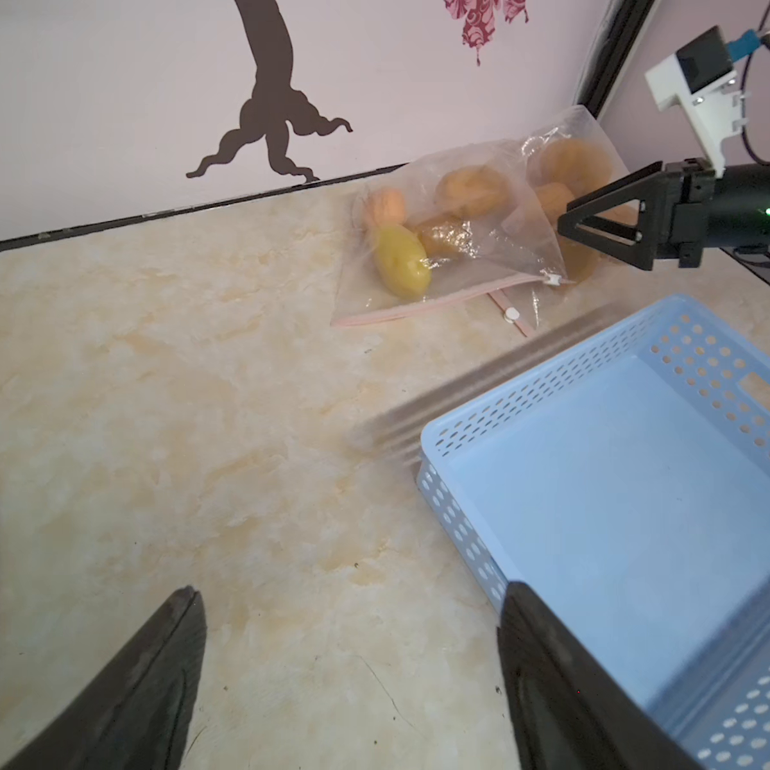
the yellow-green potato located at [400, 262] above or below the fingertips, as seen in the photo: above
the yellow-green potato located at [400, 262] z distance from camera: 478 mm
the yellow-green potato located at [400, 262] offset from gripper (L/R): right: 62 mm
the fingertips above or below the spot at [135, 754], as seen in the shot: above
